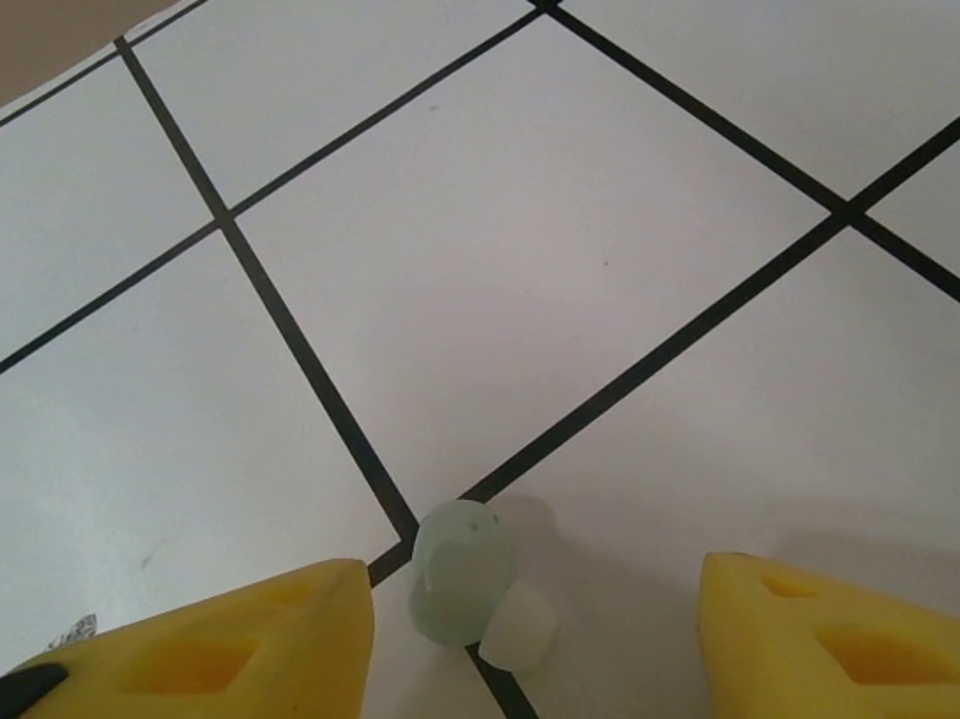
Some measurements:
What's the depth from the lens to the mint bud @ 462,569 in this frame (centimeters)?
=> 11.1
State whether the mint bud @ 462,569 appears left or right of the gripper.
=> left
